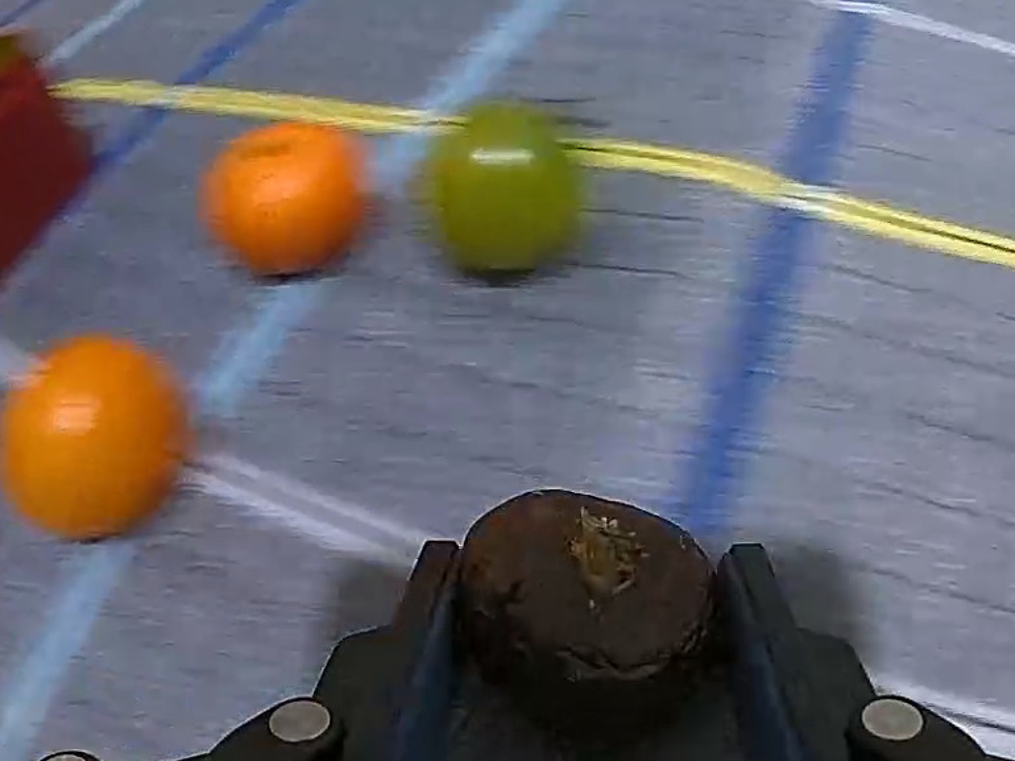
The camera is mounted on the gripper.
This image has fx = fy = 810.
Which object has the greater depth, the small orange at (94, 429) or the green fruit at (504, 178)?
the green fruit
